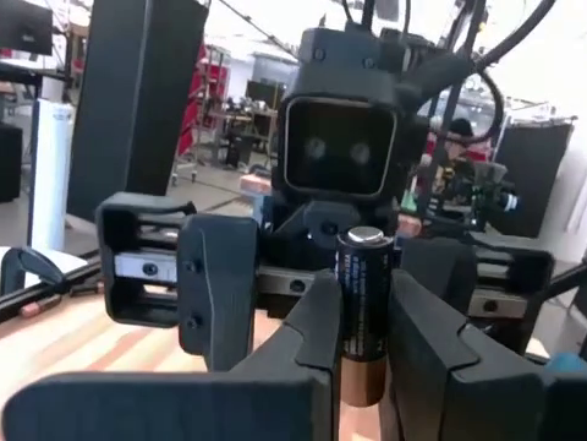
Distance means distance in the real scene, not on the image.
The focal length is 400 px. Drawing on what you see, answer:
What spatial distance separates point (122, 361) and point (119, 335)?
5.2 cm

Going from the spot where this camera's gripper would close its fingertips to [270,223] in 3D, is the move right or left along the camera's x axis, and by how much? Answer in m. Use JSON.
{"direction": "left", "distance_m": 0.030}

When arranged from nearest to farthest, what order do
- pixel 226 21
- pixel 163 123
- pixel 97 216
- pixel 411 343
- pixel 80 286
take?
pixel 411 343 → pixel 97 216 → pixel 80 286 → pixel 163 123 → pixel 226 21

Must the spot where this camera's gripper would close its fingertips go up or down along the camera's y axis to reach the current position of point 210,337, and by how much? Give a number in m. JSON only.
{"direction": "down", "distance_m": 0.024}

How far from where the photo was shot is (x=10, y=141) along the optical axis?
3171 millimetres

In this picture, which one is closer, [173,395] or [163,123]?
[173,395]

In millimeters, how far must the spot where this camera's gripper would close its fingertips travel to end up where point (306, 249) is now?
61

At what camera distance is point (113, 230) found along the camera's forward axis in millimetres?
164

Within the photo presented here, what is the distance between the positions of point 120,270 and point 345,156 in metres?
0.103

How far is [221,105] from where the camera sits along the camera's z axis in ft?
18.768

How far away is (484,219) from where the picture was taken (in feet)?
4.995

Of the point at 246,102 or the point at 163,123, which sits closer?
the point at 163,123

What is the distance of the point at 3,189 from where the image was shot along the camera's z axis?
321.9cm

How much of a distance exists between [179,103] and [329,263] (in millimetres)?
3315

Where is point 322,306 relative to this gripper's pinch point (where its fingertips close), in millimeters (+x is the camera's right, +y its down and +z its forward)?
(-15, -2, -26)

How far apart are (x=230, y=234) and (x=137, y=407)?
0.357 feet

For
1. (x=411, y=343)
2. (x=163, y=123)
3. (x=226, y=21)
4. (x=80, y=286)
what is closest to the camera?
(x=411, y=343)

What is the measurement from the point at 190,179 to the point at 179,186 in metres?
0.497

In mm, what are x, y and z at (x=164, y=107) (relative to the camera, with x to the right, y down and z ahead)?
(-949, -840, 3043)

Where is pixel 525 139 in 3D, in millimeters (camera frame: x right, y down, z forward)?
(2700, -951, 4368)

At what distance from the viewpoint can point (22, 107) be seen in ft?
12.017

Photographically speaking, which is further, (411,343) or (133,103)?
(133,103)

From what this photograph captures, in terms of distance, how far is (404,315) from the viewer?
0.263ft

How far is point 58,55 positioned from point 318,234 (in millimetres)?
4505

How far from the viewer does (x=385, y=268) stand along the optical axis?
94mm

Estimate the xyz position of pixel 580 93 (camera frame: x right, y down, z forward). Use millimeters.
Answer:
(3357, -1489, 4314)

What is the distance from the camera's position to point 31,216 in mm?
2248
